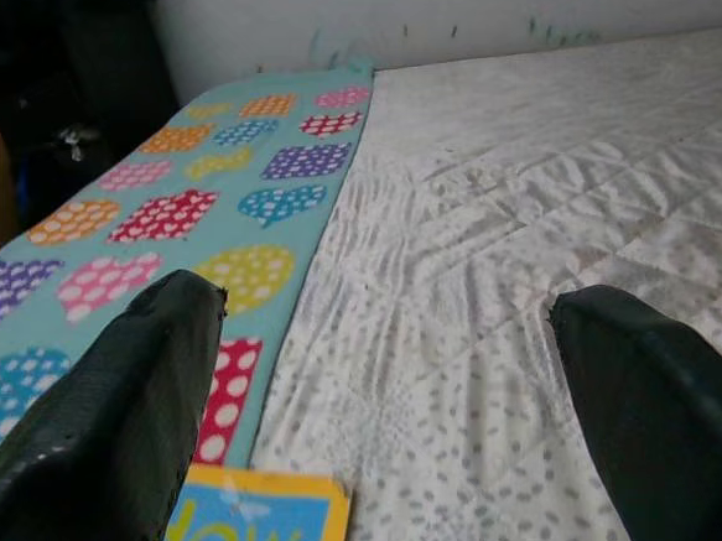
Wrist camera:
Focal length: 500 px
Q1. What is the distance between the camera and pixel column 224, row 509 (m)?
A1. Around 0.307 m.

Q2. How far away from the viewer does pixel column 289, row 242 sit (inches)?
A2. Around 23.3 in.

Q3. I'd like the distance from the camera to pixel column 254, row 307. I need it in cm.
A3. Around 49.0 cm.

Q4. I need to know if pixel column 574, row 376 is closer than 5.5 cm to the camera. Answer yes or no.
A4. No.

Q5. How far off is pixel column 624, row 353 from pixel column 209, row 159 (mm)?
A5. Around 873 mm.

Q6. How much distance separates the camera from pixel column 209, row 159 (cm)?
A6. Around 87.2 cm.

